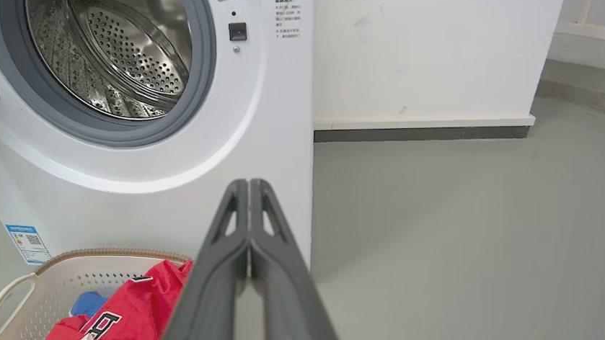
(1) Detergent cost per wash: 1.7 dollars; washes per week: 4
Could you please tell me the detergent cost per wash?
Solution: The detergent costs 1.7 dollars per wash.
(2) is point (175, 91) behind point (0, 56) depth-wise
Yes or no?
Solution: yes
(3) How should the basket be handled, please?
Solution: Lift it gently, keeping it upright.
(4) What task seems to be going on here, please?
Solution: Probably doing the laundry.
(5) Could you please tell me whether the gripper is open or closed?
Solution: It looks closed.
